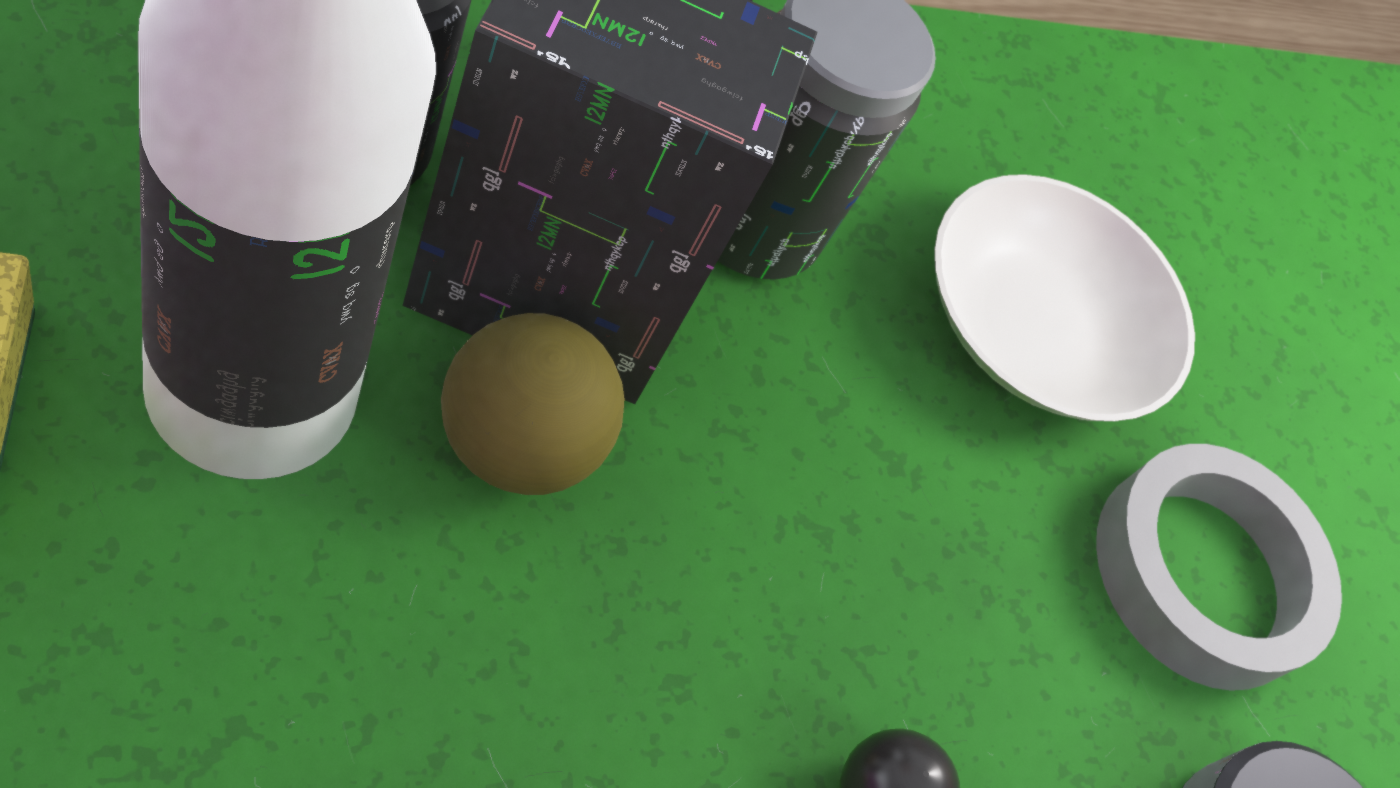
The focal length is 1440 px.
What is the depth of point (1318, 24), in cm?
208.9
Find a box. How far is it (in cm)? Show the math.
Location: (604, 164)
Edge pixels: (456, 102), (738, 222)
Apparent size = sqrt((738 - 456)^2 + (222 - 102)^2) = 306 px
True size ≈ 10.0 cm
Depth = focal length * true size / apparent size = 1440 * 10.0 / 306 = 47.1 cm
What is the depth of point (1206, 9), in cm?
202.1
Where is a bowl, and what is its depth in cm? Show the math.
Location: (1063, 299)
Edge pixels: (959, 196), (1165, 402)
Apparent size = sqrt((1165 - 959)^2 + (402 - 196)^2) = 291 px
True size ≈ 13.0 cm
Depth = focal length * true size / apparent size = 1440 * 13.0 / 291 = 64.3 cm
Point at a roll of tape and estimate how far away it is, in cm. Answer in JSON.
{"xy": [1271, 531], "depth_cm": 64.2}
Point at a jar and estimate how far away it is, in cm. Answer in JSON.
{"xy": [833, 129], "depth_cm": 54.4}
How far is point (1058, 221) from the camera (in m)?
0.688
